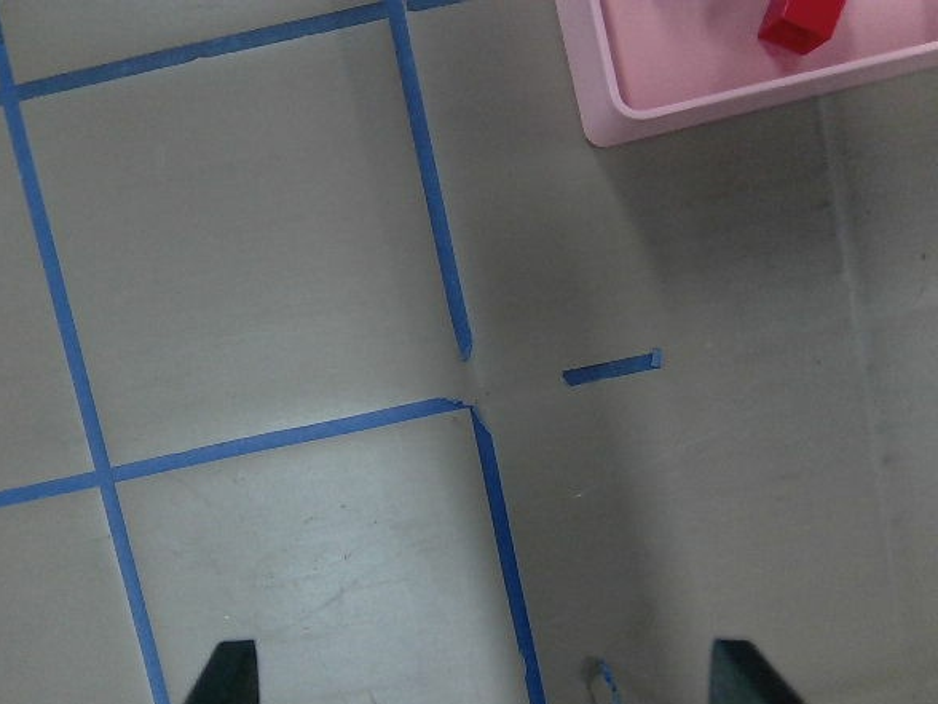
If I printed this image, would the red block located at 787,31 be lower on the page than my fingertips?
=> No
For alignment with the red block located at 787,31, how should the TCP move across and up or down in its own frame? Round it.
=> Right: 19 centimeters, up: 23 centimeters
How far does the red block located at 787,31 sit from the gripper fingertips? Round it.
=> Roughly 42 centimeters
